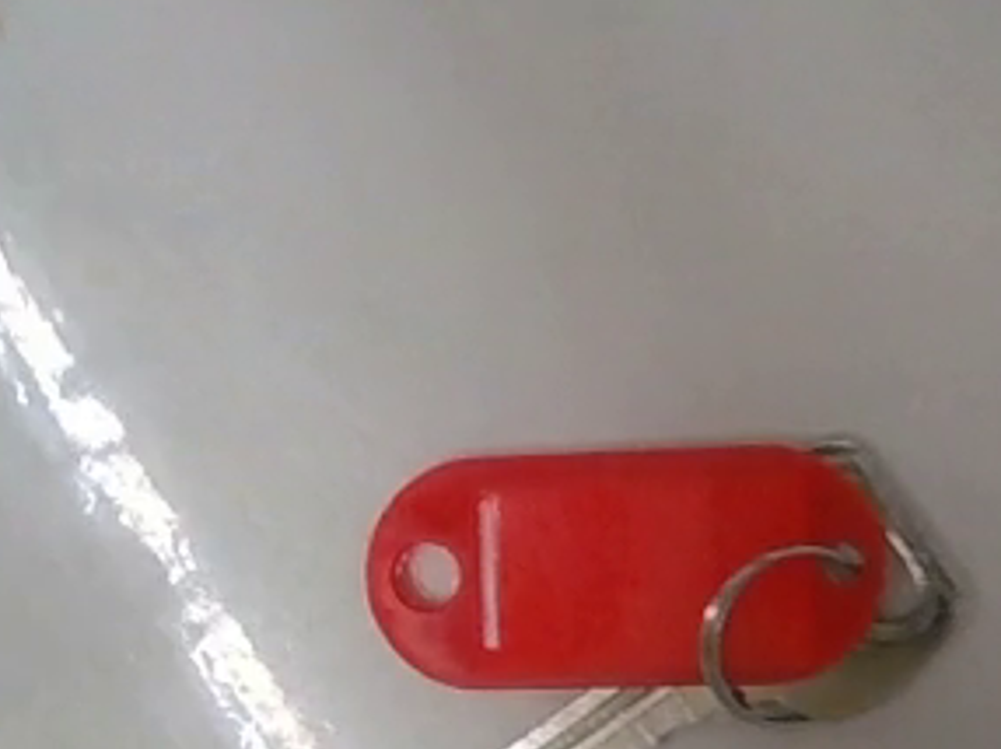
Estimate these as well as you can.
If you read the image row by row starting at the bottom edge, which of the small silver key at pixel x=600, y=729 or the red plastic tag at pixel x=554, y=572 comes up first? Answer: the small silver key
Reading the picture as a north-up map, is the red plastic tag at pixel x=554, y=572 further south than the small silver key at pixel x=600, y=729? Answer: no
